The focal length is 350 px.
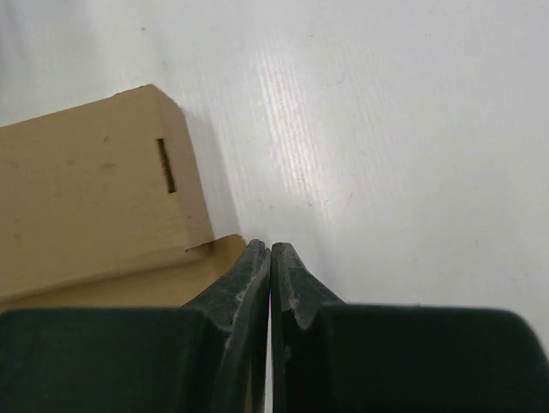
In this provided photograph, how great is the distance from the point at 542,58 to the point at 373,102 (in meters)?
0.114

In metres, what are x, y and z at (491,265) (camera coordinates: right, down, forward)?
(0.144, 0.039, 0.236)

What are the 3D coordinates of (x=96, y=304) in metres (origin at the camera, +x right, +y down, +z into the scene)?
(-0.119, 0.066, 0.240)

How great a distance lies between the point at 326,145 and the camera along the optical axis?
9.35 inches

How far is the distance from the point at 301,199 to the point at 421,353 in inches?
8.16

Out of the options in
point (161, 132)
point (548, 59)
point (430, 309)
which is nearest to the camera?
point (430, 309)

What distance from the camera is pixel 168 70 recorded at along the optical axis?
0.785 ft

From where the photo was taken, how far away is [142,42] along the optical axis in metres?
0.239

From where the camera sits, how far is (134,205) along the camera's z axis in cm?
19.1

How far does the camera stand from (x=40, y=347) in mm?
33

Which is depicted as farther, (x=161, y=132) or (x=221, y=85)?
(x=221, y=85)

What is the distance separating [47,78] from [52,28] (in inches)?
1.32

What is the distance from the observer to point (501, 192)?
234 millimetres

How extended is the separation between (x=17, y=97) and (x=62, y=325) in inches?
10.78

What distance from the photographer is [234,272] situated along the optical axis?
104 mm

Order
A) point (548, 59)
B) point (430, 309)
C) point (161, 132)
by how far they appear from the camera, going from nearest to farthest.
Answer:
point (430, 309) < point (161, 132) < point (548, 59)

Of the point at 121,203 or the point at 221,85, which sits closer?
the point at 121,203

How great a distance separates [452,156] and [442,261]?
6.9cm

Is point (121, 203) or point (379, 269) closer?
point (121, 203)

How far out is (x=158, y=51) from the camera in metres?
0.239

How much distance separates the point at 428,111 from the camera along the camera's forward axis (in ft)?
0.769

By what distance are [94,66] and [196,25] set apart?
7.4 cm

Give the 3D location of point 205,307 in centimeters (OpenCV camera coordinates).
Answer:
(-1.5, 2.2, 7.9)
